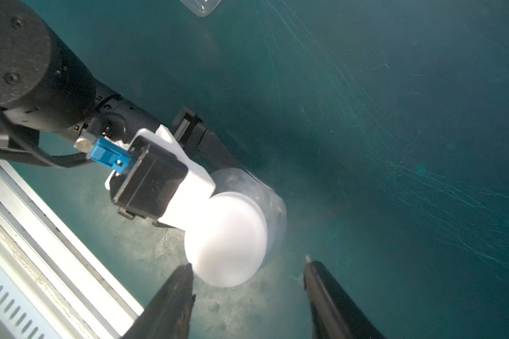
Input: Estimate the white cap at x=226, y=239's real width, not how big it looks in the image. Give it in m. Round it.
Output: Roughly 0.04 metres.
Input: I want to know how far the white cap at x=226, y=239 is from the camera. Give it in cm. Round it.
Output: Roughly 11 centimetres.
